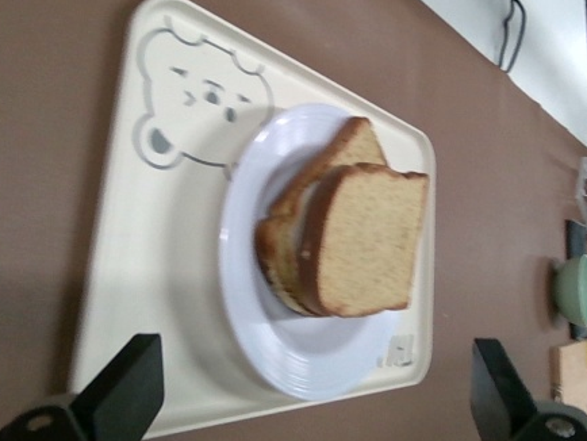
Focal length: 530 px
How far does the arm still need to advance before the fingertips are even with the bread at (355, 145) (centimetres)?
26.1 cm
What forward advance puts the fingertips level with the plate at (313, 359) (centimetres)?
22.7 cm
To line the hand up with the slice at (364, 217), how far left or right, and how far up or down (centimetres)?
1.9 cm to the right and 1.1 cm up
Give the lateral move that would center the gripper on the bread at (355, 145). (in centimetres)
1.2 cm to the right
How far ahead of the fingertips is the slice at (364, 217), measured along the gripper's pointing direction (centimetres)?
20.3 cm
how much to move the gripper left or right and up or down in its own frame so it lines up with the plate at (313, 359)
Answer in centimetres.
2.0 cm to the left and 10.4 cm down
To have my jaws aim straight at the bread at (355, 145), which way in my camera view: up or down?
Up
